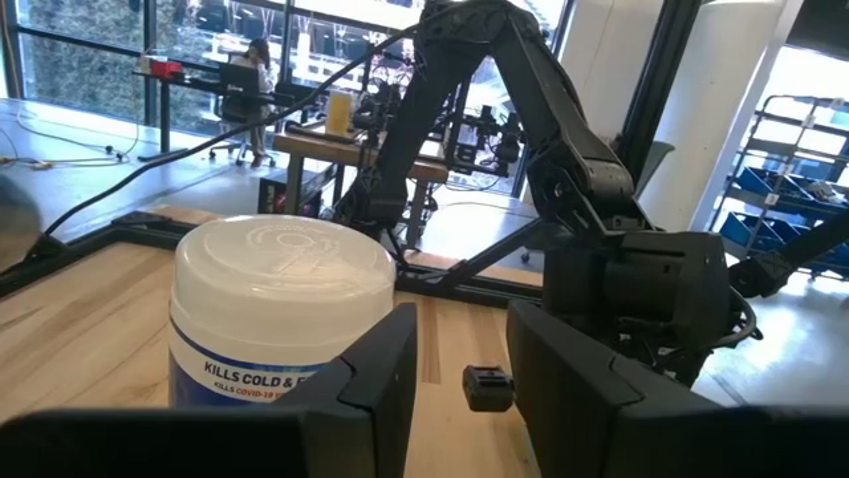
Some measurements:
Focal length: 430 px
Q: Measure the sideways offset of the white cap seen at column 284, row 280 from the jaws. A rough figure will do.
A: left 0.07 meters
Q: Would the gripper still be short of the white cap seen at column 284, row 280 after advancing 0.03 meters in the direction it points?
A: yes
